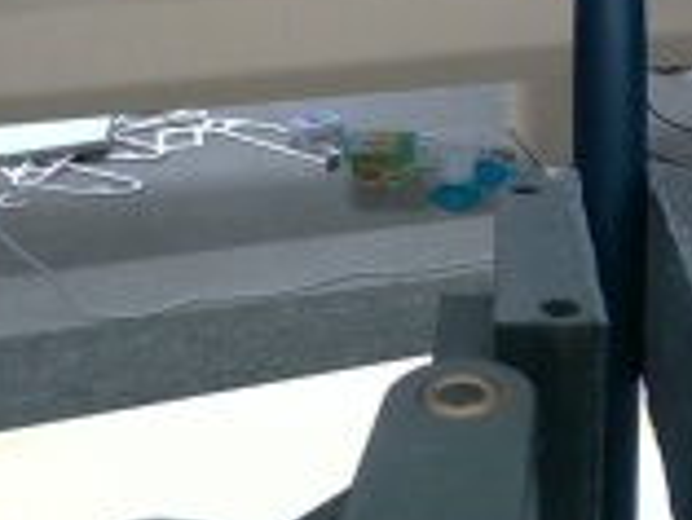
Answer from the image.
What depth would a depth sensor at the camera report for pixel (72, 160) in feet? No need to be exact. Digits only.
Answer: 8
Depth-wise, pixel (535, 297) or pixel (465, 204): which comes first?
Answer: pixel (535, 297)
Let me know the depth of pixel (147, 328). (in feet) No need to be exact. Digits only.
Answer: 6
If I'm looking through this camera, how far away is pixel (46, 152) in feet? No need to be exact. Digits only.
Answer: 8
